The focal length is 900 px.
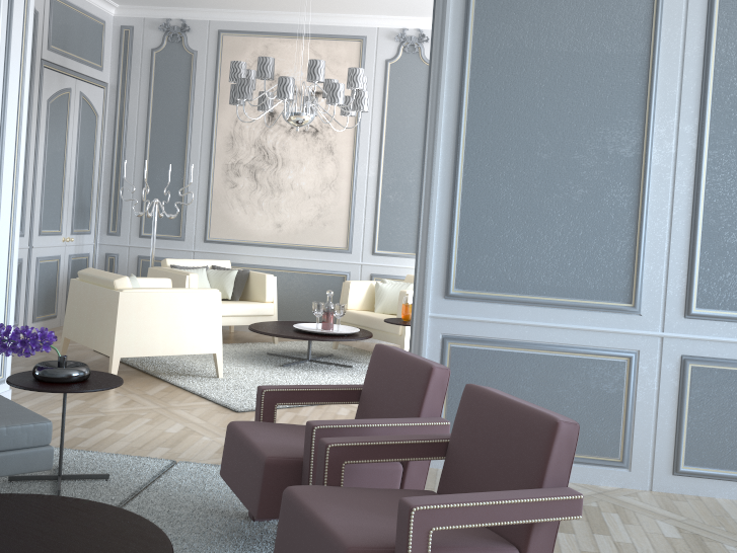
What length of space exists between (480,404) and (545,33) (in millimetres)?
1976

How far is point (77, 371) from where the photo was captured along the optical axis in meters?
3.28

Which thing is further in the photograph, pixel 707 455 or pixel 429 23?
pixel 429 23

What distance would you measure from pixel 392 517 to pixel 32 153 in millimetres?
5262

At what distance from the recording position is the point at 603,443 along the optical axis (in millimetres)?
3867

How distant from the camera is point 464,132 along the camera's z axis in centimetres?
385

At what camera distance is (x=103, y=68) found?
764 centimetres

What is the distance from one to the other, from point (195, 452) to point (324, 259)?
3.85 meters

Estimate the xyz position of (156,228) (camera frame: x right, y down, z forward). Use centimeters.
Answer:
(-173, -39, 729)

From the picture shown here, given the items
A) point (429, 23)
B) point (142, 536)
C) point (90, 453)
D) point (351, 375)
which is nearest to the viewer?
point (142, 536)

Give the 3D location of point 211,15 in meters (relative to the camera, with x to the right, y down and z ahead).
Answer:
(-1.36, -2.25, 7.62)

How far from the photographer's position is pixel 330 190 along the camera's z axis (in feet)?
25.0

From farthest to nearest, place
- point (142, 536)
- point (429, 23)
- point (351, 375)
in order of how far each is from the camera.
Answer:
point (429, 23)
point (351, 375)
point (142, 536)

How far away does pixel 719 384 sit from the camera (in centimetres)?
380

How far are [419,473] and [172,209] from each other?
17.8 feet

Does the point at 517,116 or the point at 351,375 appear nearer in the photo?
the point at 517,116

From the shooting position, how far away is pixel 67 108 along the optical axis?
23.1 ft

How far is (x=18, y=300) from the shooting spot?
6563mm

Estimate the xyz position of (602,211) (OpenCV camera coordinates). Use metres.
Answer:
(0.99, -0.28, 3.81)

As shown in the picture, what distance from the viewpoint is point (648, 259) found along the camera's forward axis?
3799 mm

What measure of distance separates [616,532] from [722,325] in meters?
1.04

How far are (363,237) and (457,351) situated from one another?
12.4ft

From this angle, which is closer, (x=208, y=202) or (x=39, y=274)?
(x=39, y=274)
